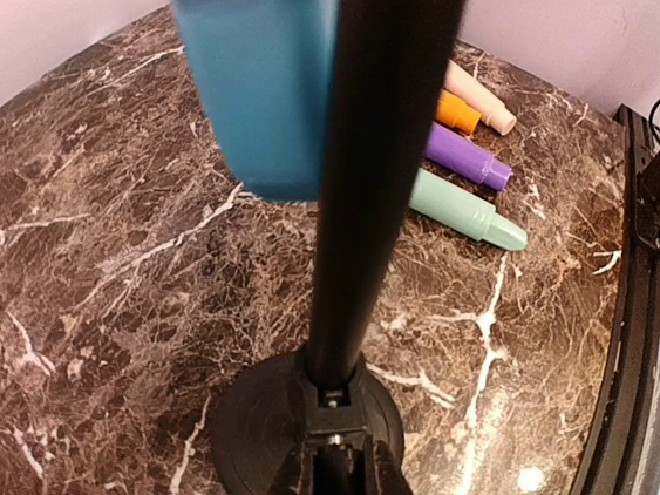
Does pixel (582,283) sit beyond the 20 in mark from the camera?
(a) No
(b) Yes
(a)
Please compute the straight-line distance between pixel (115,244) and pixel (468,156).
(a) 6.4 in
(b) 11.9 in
(b)
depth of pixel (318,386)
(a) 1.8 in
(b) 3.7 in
(b)
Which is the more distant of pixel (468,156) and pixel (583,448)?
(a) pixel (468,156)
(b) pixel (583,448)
(a)
